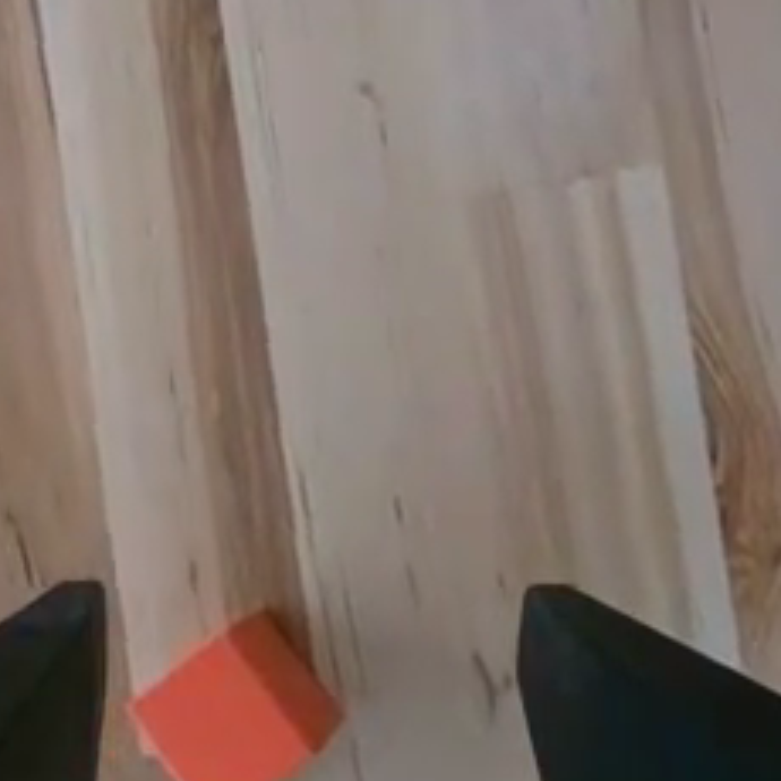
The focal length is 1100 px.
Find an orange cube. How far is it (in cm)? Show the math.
Pixel: (232, 718)
Endpoints: (167, 768), (308, 667)
Size in the image = √((308 − 167)² + (768 − 667)²) = 173 px
True size ≈ 3.5 cm
Depth = focal length × true size / size in the image = 1100 × 3.5 / 173 = 22.3 cm
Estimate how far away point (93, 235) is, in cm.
25.4
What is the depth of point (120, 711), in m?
0.254
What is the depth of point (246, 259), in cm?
24.4
